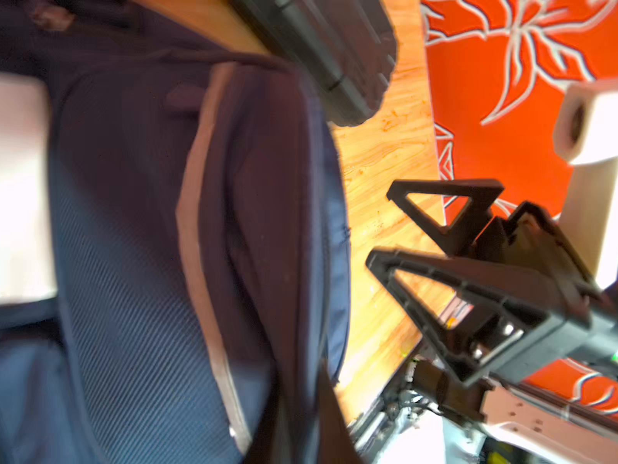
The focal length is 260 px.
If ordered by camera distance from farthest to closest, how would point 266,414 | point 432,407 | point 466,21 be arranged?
point 432,407
point 466,21
point 266,414

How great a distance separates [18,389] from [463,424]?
55.8cm

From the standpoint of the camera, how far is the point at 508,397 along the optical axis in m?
0.422

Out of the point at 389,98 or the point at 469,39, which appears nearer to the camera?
the point at 389,98

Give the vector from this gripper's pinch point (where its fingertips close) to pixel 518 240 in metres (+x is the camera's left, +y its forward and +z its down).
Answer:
(-0.129, 0.065, -0.044)

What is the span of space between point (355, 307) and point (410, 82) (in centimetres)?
41.5

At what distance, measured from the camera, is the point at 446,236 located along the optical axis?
0.739ft

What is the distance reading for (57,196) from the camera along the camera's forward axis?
0.134 m

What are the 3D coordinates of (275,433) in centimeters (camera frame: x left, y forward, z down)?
(0.8, 6.4, 4.5)

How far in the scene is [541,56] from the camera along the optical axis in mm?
481

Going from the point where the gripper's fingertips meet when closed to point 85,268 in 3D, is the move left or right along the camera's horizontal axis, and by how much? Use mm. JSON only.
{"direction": "left", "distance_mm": 113}

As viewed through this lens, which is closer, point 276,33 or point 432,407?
point 276,33

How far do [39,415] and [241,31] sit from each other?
0.343 meters

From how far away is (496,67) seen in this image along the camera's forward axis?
0.529 m

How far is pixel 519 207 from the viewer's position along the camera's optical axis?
195 mm

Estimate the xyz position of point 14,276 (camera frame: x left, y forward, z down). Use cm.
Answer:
(15.5, 13.1, 2.2)

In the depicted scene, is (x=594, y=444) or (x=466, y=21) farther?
(x=466, y=21)

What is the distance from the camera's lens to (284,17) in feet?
0.827

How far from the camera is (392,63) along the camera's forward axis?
13.90 inches

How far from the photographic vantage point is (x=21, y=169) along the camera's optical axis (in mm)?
129

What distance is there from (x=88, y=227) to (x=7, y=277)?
0.049m

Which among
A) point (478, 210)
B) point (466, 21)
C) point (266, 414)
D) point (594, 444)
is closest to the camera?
point (266, 414)

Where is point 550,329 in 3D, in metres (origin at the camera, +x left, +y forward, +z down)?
(-0.101, 0.114, 0.038)

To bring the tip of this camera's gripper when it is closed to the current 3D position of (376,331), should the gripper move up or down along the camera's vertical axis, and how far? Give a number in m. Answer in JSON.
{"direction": "down", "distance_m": 0.119}

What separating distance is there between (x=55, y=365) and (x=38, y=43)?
0.168 meters

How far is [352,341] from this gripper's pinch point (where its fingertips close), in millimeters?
374

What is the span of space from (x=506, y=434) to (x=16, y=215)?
0.593m
